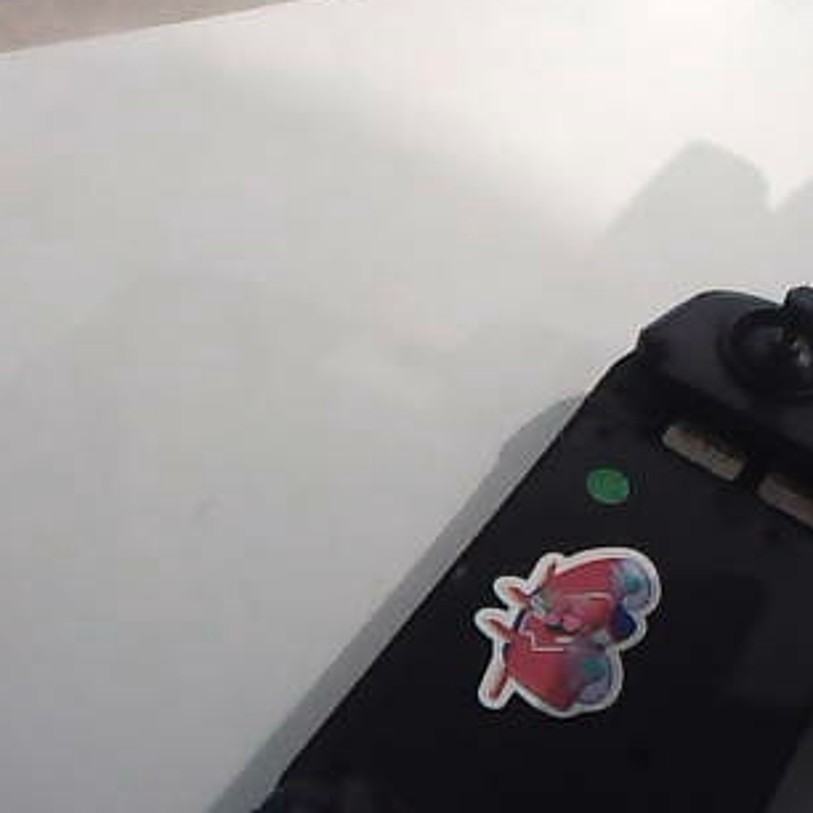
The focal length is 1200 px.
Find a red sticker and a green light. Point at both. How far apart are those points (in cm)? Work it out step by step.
Red sticker: at (564, 623), depth ≈ 26.0 cm
Green light: at (607, 484), depth ≈ 28.3 cm
Gap in the image plane ≈ 3.0 cm
Depth gap = 28.3 - 26.0 = 2.3 cm
Straight-line distance = √(gap in the image plane² + depth gap²) = √(3.0² + 2.3²) = 3.8 cm
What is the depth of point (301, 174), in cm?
36.4
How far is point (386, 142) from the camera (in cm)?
37.8
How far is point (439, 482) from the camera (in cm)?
30.7
